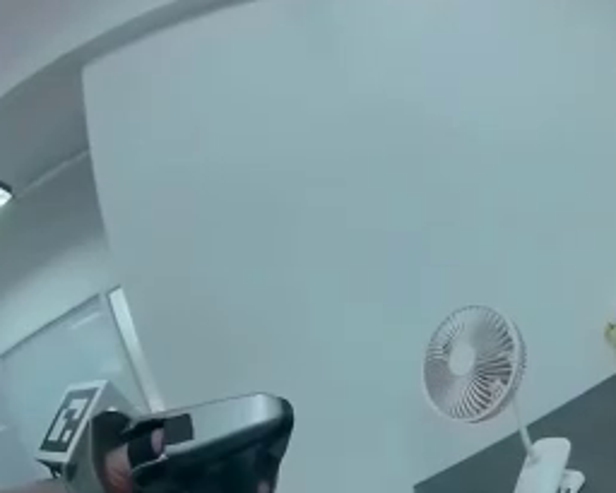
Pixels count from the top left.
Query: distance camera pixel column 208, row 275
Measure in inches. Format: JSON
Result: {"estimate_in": 34.0}
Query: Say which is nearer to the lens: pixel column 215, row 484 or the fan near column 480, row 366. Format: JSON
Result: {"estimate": "pixel column 215, row 484"}
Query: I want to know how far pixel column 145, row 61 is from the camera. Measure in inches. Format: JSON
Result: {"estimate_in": 42.4}
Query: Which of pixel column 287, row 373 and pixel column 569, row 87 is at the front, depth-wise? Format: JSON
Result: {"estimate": "pixel column 287, row 373"}
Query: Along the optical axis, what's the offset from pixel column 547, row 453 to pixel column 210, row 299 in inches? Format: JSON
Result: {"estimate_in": 18.5}
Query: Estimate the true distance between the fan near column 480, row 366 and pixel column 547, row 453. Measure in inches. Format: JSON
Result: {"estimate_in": 7.8}
